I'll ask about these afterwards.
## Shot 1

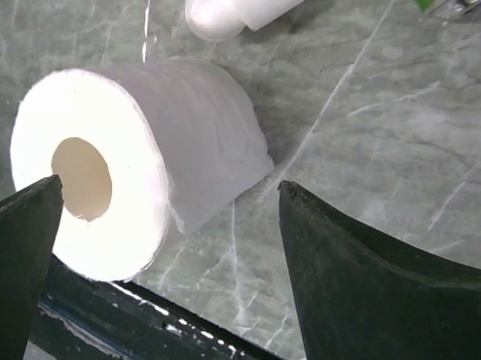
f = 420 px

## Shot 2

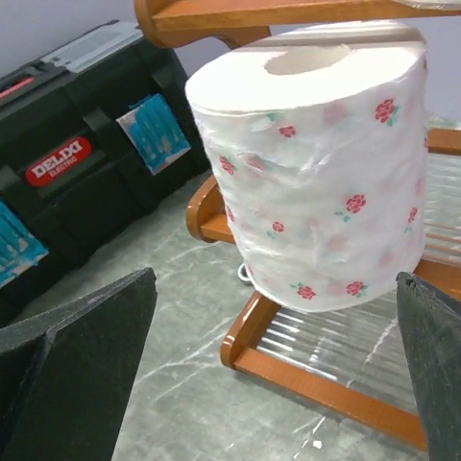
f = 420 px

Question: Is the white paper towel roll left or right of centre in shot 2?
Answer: right

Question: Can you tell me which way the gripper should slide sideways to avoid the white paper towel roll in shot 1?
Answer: right

